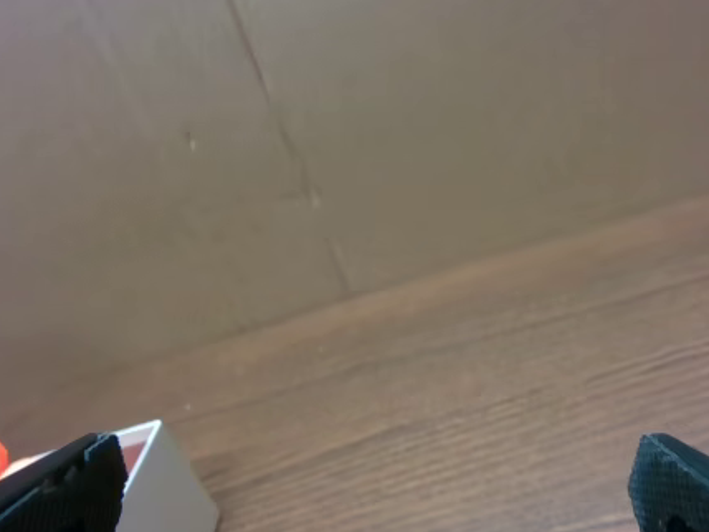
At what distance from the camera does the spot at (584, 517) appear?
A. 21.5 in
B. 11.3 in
B
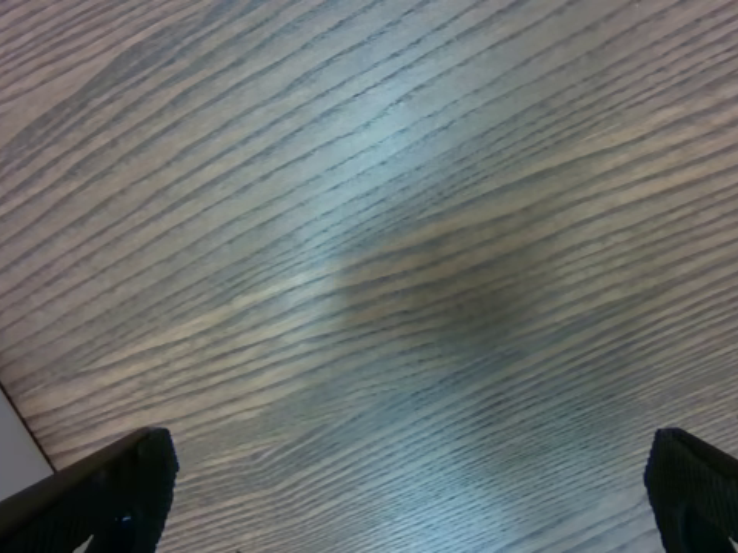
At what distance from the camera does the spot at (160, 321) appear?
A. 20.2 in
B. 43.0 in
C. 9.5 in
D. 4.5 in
C
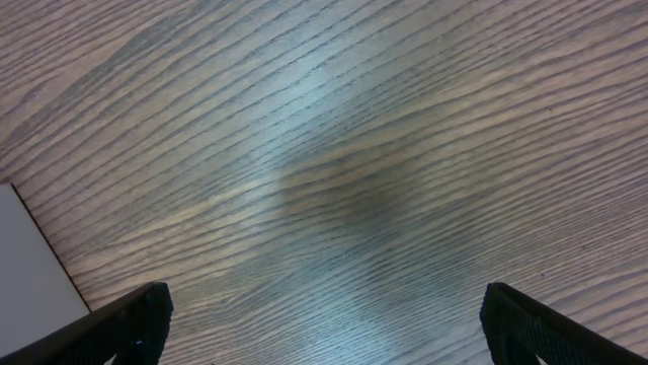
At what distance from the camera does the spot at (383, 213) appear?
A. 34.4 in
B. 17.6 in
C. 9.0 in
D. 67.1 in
C
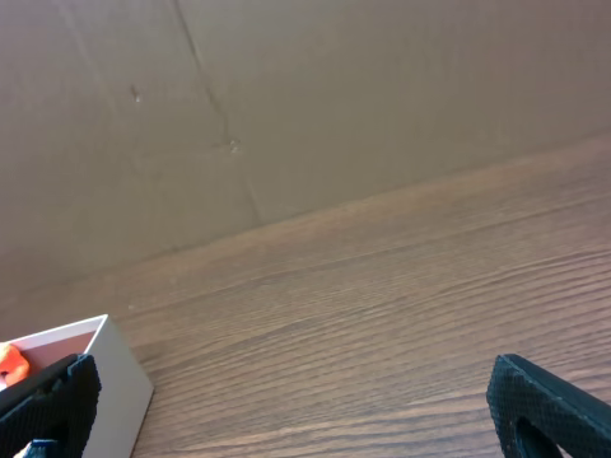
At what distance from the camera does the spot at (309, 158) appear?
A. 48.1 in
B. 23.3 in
B
